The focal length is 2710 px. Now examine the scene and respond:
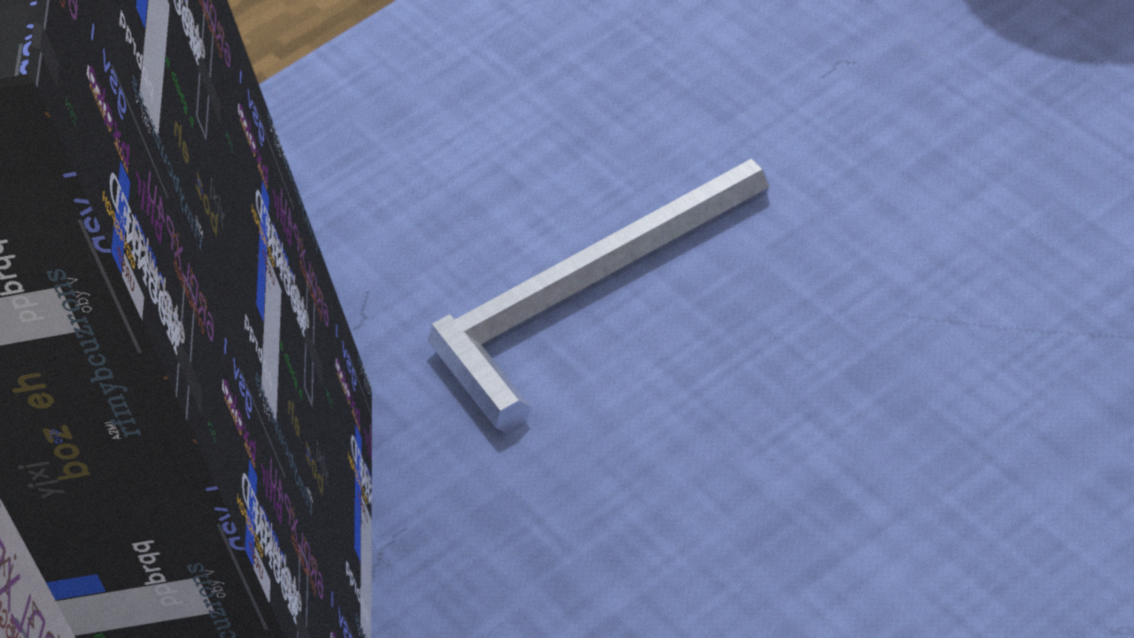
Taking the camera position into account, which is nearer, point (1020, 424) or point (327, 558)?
point (327, 558)

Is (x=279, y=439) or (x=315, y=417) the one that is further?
(x=315, y=417)

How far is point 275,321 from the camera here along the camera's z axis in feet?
1.318

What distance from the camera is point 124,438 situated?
1.123 ft

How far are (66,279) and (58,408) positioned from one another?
2.3cm

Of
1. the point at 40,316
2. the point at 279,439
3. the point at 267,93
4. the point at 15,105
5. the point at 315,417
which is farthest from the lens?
the point at 267,93

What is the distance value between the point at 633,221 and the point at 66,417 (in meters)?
0.168

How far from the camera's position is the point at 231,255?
0.381 meters

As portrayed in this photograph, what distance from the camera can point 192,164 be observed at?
367 mm

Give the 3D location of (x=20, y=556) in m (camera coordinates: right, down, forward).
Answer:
(-0.051, 0.022, 0.254)

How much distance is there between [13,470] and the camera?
0.346 metres

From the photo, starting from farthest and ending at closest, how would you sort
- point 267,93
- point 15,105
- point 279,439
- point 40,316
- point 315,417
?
point 267,93, point 315,417, point 279,439, point 40,316, point 15,105

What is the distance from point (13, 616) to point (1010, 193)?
26.1 centimetres

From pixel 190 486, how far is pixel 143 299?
0.031 meters

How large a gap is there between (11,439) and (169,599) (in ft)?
0.121

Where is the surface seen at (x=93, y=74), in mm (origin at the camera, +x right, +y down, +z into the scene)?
(-57, -29, 325)

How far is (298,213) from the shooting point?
0.432 meters

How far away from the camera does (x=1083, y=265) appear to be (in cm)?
45.8

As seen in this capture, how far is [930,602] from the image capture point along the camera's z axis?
41.6cm

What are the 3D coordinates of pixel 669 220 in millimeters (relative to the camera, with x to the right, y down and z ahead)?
(18, -17, 477)

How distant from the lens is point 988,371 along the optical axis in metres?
0.446
